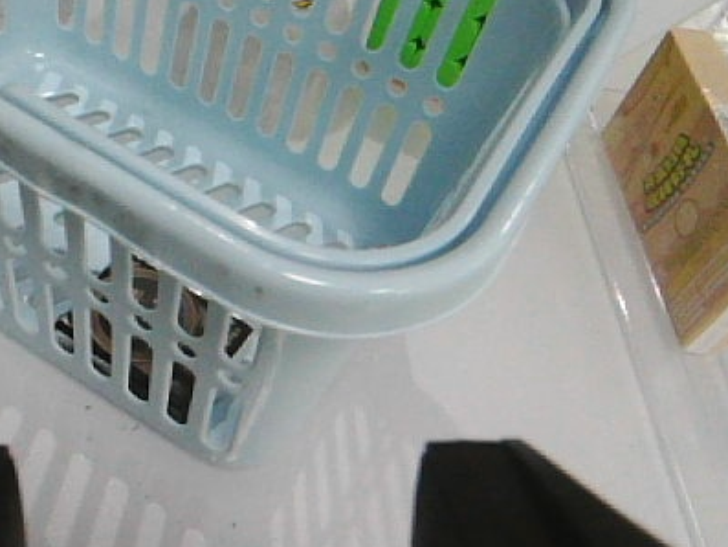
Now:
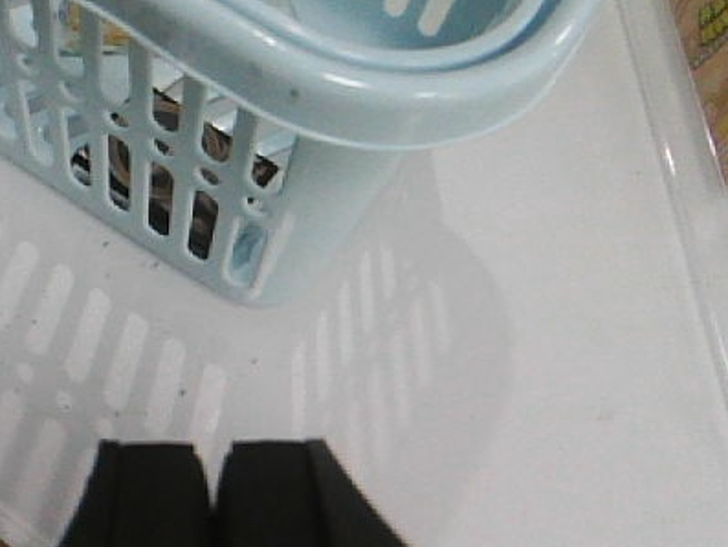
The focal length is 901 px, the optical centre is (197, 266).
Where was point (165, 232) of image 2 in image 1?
[145, 397]
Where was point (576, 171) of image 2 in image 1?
[538, 330]
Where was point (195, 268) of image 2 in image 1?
[174, 432]
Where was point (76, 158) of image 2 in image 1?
[59, 325]
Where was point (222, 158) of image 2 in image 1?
[198, 333]
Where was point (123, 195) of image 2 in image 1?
[105, 360]
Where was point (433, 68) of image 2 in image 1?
[385, 266]
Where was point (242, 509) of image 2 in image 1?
on the gripper
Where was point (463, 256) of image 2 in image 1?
[434, 414]
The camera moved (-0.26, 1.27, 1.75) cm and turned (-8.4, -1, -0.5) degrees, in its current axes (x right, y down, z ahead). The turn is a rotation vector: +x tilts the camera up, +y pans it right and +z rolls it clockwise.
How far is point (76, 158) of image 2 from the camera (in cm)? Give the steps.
Match in image 1: (59, 325)
Lens distortion: small
Without the rotation = (59, 325) rotated by (8.4, 1, 0.5) degrees = (75, 192)
Parallax in y = 192 - 158 = 34 px
Pixels from centre = 192 - 266 = -74 px
Depth = (focal length · move down - pixels from centre · move ahead) / parallax = (901 · 1.27 - (-74) · 1.75) / 34 = (1144.27 - (-129.5)) / 34 = 1273.77 / 34 = 37.5 cm
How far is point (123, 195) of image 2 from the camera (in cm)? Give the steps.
Match in image 1: (105, 360)
Lens distortion: small
Without the rotation = (105, 360) rotated by (8.4, 1, 0.5) degrees = (121, 227)
Parallax in y = 227 - 195 = 32 px
Pixels from centre = 227 - 266 = -39 px
Depth = (focal length · move down - pixels from centre · move ahead) / parallax = (901 · 1.27 - (-39) · 1.75) / 32 = (1144.27 - (-68.25)) / 32 = 1212.52 / 32 = 37.9 cm
